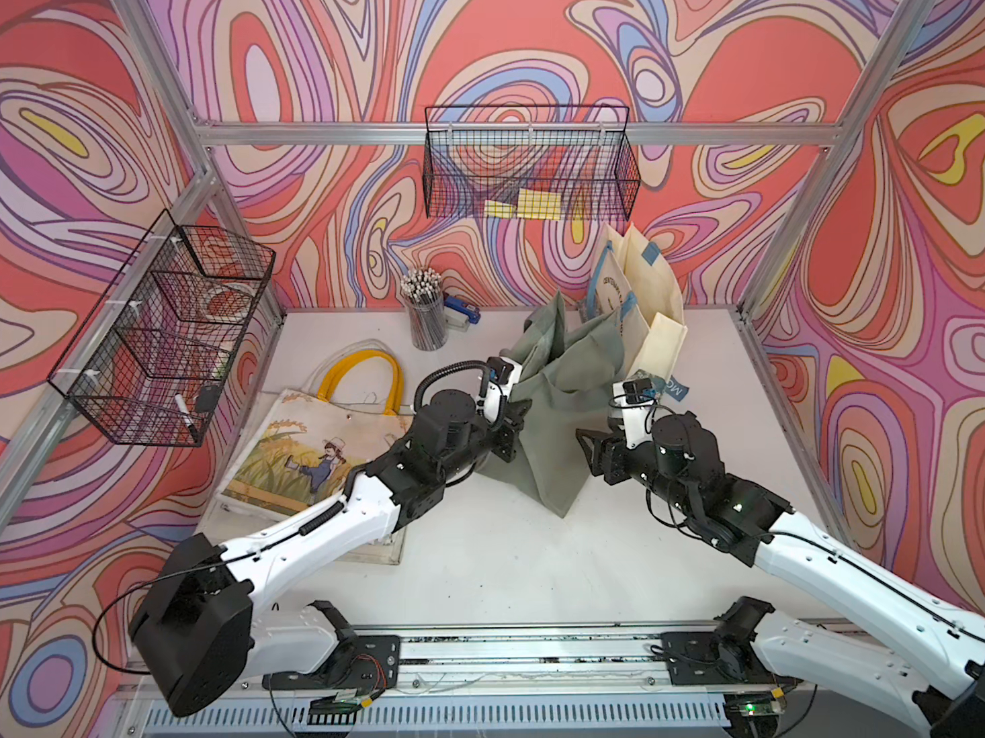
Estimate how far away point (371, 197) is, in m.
1.039
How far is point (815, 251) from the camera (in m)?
1.042
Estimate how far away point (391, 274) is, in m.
1.194
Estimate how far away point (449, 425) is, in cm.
57.8
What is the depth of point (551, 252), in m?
1.157
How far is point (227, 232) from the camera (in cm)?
83.4
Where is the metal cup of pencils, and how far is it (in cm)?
(422, 289), 101.4 cm
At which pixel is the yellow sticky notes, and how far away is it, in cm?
(529, 203), 93.4 cm
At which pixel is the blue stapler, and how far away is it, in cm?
(471, 313), 118.9 cm
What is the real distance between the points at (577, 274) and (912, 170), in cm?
62.5
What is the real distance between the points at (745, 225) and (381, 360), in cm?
86.4
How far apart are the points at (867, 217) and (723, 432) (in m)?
0.462
